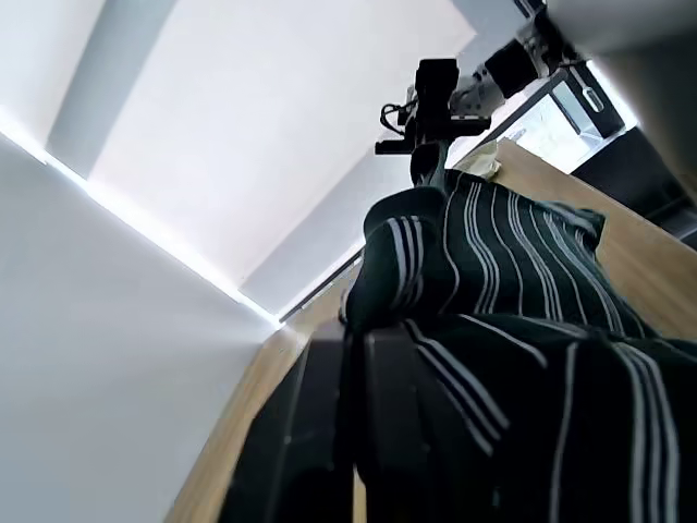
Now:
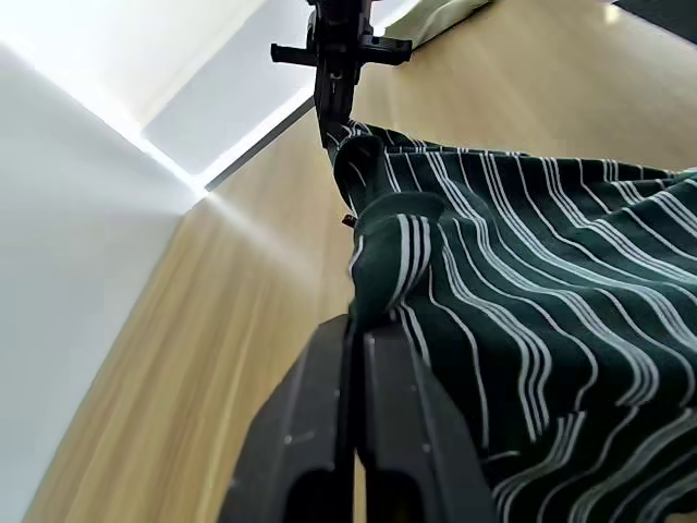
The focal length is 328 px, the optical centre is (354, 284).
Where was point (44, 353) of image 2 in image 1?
[144, 481]
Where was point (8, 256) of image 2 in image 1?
[130, 393]
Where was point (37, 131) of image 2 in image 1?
[164, 293]
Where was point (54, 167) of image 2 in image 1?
[173, 318]
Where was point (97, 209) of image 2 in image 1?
[199, 349]
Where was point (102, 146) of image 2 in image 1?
[208, 298]
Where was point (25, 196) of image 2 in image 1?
[150, 343]
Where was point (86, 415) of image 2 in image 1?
out of view
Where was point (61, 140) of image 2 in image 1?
[180, 297]
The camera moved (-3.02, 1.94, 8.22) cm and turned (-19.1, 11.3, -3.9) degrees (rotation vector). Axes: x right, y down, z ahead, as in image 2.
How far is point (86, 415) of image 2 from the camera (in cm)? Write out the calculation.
In image 1: out of view, so can't triangulate
Depth by eye ~ 60.1 cm
